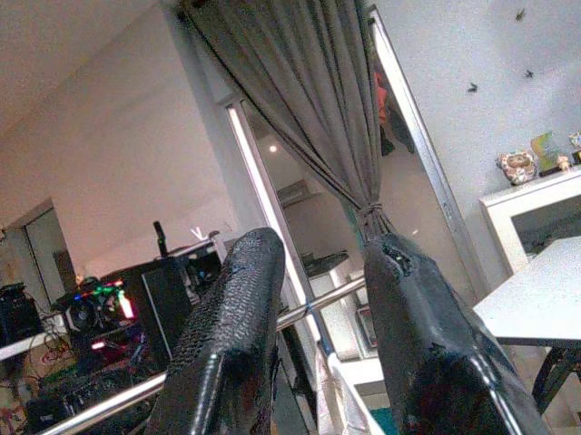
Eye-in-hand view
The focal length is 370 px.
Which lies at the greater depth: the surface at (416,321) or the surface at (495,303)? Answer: the surface at (495,303)
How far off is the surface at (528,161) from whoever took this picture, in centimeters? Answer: 144.6 centimetres
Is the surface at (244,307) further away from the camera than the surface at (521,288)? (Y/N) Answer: N
